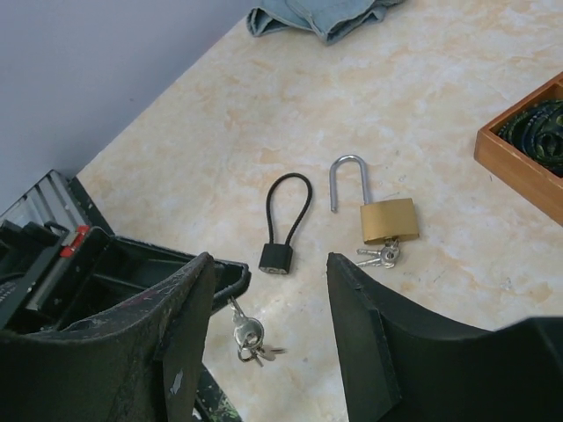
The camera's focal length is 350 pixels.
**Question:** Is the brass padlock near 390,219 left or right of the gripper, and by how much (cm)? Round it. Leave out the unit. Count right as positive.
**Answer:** 12

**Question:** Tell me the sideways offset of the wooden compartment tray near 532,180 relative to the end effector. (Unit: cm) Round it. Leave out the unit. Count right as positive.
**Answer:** 24

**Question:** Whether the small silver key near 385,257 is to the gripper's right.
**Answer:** yes

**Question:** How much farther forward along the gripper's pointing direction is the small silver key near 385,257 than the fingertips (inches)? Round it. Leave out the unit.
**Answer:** 5

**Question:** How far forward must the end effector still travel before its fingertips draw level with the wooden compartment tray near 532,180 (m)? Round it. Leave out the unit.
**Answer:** 0.15

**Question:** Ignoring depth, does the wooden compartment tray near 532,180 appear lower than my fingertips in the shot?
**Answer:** no

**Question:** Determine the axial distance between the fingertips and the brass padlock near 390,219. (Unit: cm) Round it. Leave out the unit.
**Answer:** 15

